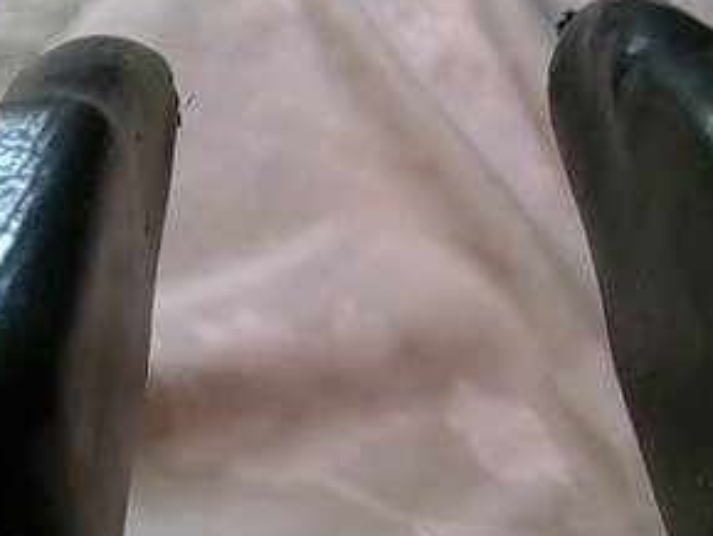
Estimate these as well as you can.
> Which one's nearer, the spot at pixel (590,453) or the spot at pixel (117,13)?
The spot at pixel (590,453)
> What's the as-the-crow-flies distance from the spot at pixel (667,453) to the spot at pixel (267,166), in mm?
230mm
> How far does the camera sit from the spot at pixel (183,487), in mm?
243mm
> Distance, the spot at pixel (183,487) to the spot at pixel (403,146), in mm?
115mm
